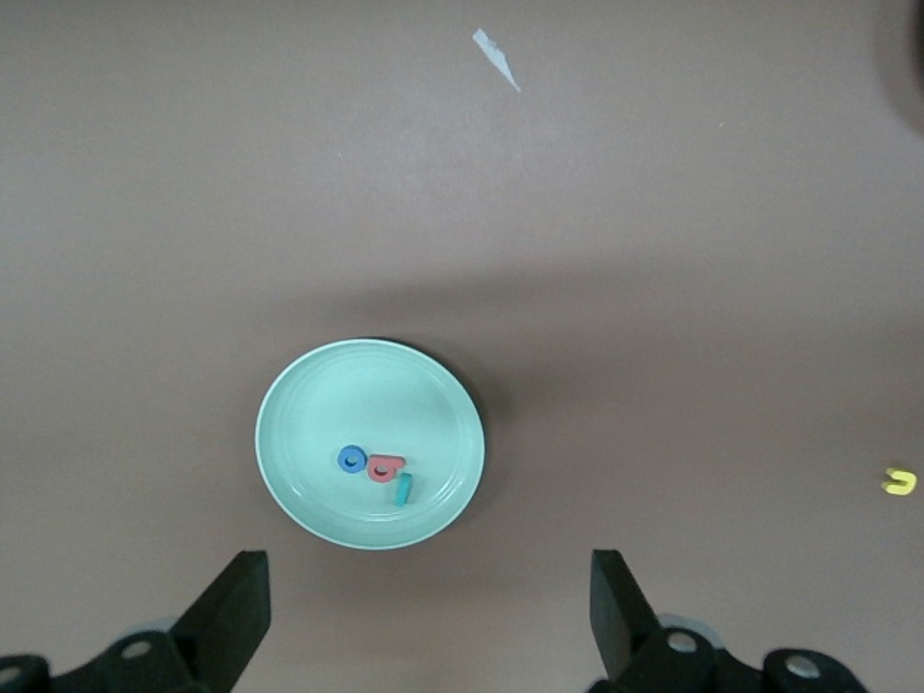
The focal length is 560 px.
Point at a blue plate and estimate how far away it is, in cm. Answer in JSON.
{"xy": [377, 396], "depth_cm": 49.5}
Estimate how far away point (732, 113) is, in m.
0.44
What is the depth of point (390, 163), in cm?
44.8
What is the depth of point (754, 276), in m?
0.47
